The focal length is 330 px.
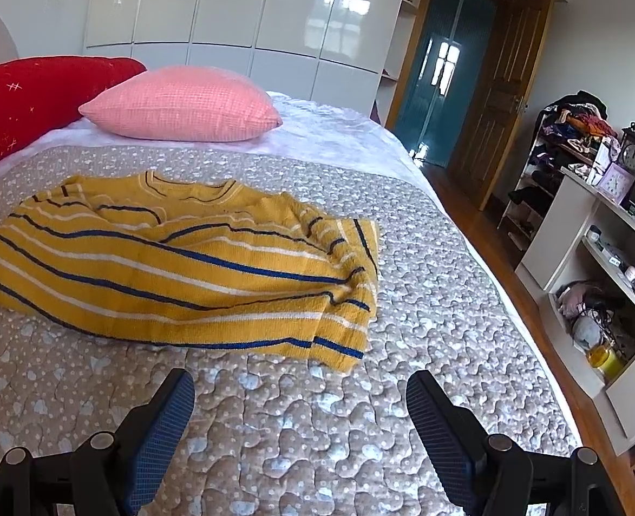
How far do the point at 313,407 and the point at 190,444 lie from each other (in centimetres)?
8.9

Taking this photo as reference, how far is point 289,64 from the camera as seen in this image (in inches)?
74.79

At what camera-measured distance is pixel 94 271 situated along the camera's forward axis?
0.218 meters

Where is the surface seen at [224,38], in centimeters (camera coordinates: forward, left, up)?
(173.9, 56.3, 141.9)

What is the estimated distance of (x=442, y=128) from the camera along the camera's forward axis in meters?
3.055

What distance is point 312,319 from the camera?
236mm

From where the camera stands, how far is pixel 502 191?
229.1 centimetres

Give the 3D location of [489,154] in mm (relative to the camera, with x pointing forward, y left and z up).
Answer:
(2360, -1397, 857)

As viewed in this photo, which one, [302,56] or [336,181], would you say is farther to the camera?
[302,56]

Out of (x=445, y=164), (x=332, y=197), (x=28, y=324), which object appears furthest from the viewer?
(x=445, y=164)

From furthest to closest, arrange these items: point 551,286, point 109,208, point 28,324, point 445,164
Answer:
1. point 445,164
2. point 551,286
3. point 109,208
4. point 28,324

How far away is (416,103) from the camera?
9.511 ft

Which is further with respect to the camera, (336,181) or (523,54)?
(523,54)

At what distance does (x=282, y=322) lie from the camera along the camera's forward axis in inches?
9.09

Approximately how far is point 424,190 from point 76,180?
0.665 metres

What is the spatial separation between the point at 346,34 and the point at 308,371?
2.207 meters

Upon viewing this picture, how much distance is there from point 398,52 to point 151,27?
1.894 m

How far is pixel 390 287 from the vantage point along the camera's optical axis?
357 millimetres

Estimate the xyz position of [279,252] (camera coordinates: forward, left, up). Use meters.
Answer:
(0.278, 0.032, 0.005)

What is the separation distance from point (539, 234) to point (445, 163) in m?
1.986

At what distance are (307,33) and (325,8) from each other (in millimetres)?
216

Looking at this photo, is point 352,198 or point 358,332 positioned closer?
point 358,332

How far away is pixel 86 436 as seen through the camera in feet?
0.492
